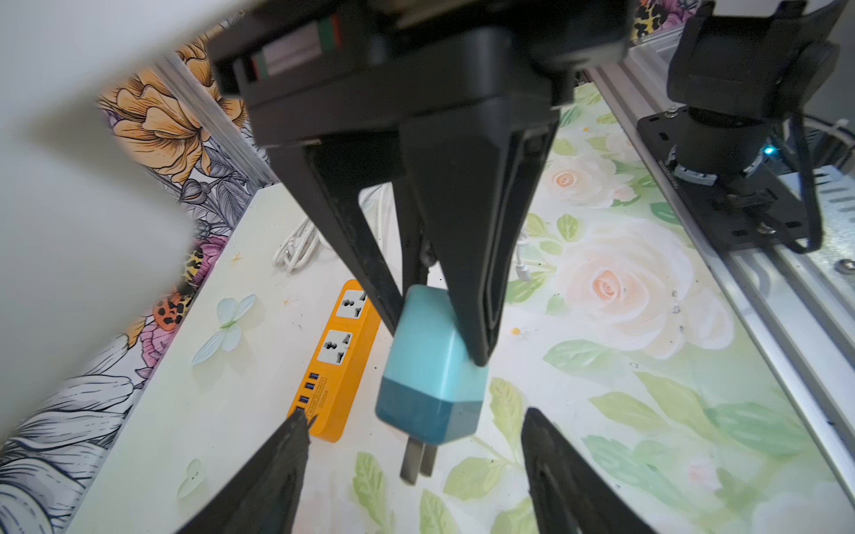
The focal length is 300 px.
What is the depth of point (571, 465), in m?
0.070
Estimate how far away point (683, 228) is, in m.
0.294
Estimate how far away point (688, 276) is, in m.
0.268
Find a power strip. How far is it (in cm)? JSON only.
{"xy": [325, 395], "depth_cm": 29.8}
